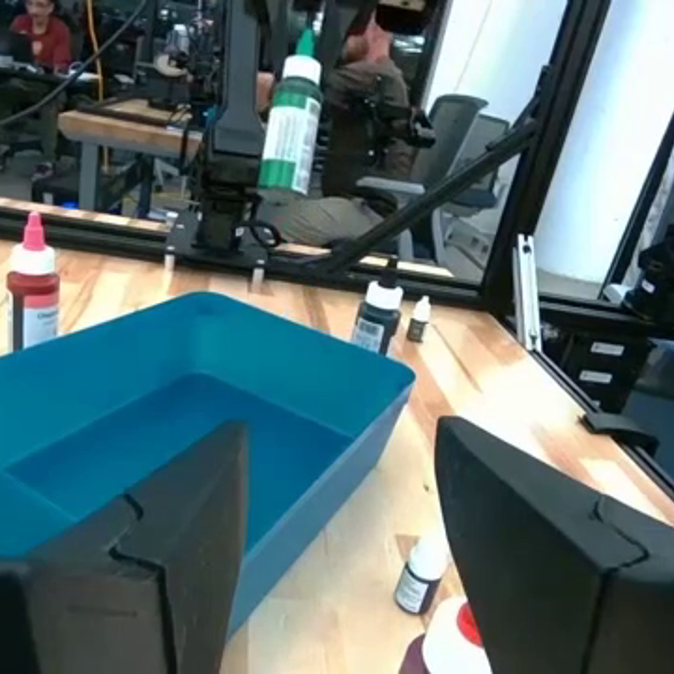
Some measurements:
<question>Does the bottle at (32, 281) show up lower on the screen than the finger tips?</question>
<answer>No.</answer>
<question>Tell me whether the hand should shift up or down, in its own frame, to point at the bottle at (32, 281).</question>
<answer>Down.</answer>
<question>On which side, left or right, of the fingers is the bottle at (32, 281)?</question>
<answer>Left.</answer>
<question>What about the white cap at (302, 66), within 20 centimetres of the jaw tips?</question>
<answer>No.</answer>
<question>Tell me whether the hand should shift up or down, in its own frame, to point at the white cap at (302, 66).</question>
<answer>Up.</answer>
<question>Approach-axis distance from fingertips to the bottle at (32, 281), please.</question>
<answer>Around 0.269 metres.</answer>
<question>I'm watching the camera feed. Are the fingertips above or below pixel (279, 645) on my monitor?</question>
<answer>Above.</answer>
